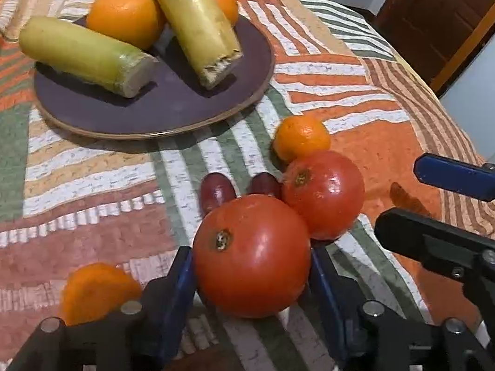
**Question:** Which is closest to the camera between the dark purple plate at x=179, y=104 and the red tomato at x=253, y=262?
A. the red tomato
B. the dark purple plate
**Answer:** A. the red tomato

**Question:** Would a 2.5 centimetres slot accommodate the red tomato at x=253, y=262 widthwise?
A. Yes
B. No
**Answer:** B. No

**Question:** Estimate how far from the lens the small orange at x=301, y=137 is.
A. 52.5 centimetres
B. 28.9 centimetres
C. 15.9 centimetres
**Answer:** C. 15.9 centimetres

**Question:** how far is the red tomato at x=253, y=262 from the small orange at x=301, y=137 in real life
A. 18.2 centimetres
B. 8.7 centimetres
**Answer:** B. 8.7 centimetres

